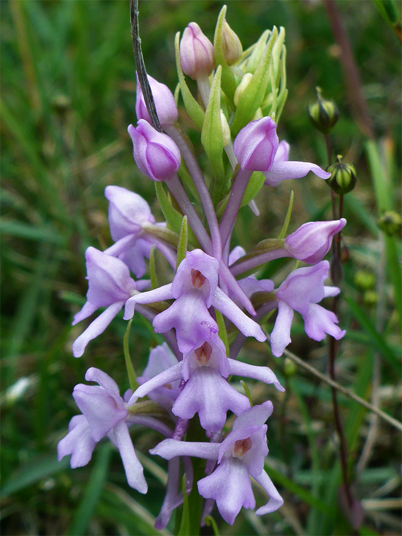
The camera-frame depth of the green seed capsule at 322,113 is 7.7 centimetres.
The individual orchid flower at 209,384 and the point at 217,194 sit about 1.6 centimetres from each other.
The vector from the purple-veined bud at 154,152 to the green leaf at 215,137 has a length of 0.5 centimetres.
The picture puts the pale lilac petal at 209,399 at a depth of 5.9 centimetres.
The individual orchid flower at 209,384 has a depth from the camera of 6.0 centimetres.
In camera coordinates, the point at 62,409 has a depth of 9.6 centimetres.
